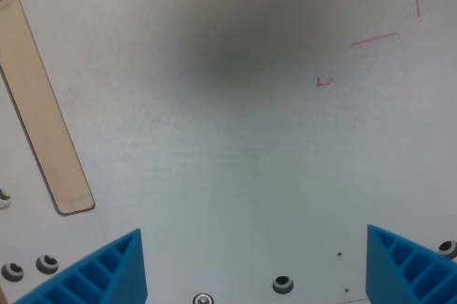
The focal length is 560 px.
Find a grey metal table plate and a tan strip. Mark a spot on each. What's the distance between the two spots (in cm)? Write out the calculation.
Grey metal table plate: pixel (247, 156), depth ≈ 49.8 cm
Tan strip: pixel (33, 101), depth ≈ 47.4 cm
Offset across the image ≈ 18.4 cm
Depth offset = 49.8 - 47.4 = 2.4 cm
Straight-line distance = √(offset across the image² + depth offset²) = √(18.4² + 2.4²) = 18.6 cm
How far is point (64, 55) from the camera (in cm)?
45.7
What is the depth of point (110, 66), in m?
0.461
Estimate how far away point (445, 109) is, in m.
0.481
